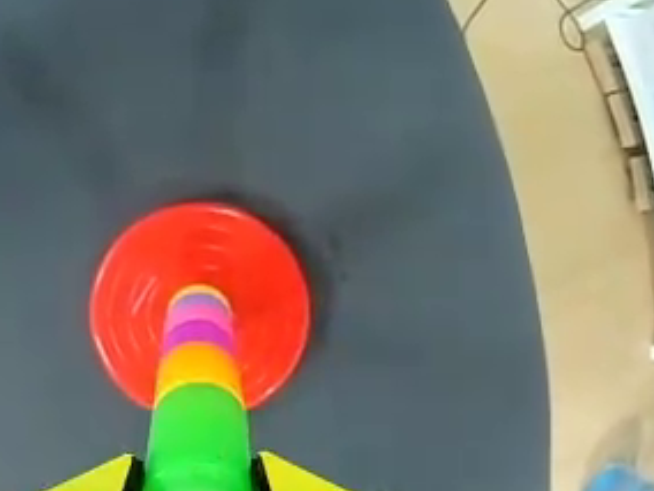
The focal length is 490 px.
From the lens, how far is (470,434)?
0.424m

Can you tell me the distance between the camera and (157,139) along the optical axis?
36.8 cm

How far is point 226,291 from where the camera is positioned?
0.355 meters

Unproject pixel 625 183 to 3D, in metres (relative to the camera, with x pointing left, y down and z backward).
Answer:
(-0.987, -0.215, -1.367)

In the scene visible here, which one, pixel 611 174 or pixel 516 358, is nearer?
pixel 516 358

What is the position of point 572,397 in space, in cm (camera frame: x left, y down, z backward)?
(-78.5, 43.7, -132.6)

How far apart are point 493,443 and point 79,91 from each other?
494 millimetres

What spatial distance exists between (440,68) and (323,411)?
1.050 feet

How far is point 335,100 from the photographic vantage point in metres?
0.399

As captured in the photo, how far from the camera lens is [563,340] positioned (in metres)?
1.315

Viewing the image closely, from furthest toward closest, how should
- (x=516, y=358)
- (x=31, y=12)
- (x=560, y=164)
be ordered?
(x=560, y=164) > (x=516, y=358) > (x=31, y=12)

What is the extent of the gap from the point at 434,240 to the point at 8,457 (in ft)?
1.386

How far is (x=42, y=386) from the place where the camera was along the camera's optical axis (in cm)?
34.2

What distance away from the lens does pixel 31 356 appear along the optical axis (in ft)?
1.118

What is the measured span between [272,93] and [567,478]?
5.049 ft

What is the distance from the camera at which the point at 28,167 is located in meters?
0.343

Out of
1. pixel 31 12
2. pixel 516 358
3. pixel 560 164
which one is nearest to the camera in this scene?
pixel 31 12

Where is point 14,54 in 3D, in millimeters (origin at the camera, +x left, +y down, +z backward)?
(260, -177, -340)

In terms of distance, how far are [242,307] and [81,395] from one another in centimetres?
15.6

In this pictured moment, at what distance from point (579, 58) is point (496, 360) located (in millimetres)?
1335

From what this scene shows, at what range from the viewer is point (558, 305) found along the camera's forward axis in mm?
1310

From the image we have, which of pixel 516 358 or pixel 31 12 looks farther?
pixel 516 358

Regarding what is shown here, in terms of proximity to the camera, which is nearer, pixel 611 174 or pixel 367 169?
pixel 367 169
